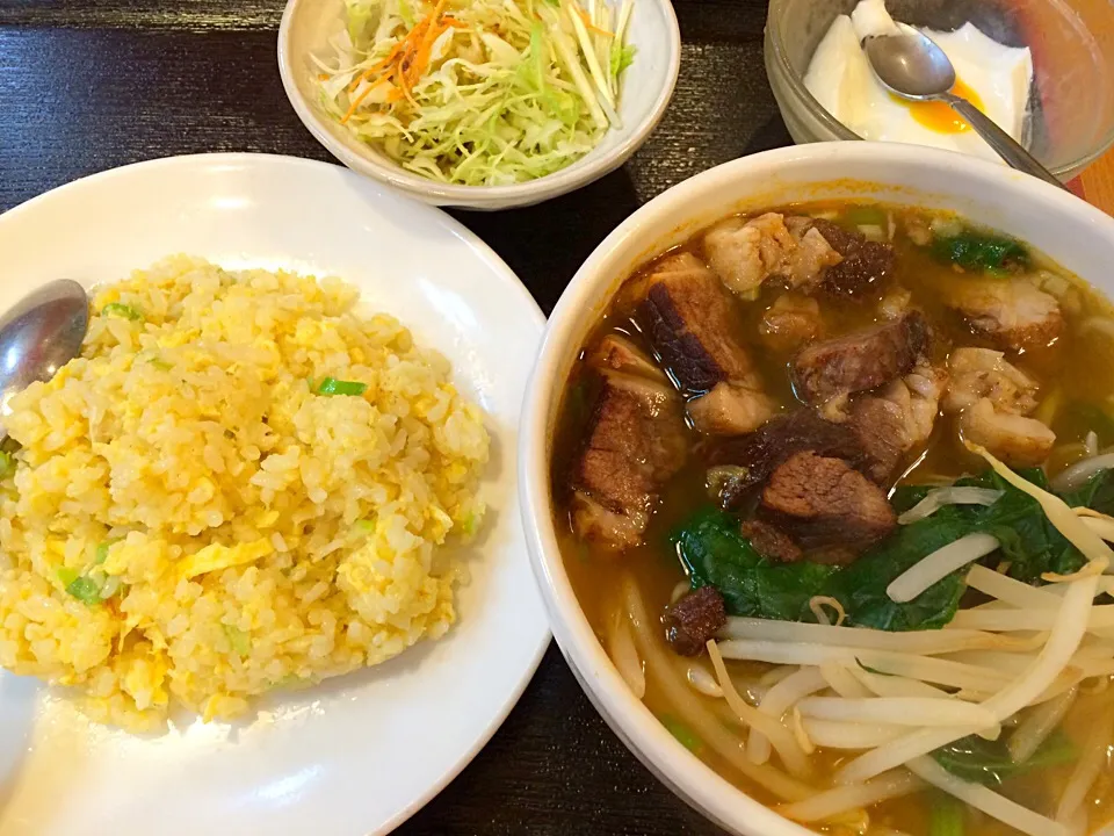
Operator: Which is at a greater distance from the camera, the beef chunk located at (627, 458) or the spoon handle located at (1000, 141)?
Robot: the spoon handle
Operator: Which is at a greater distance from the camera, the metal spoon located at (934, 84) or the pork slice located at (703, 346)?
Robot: the metal spoon
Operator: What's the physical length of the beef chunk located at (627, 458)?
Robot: 5.1 centimeters
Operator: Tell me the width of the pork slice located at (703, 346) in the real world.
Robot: 2.2 centimeters
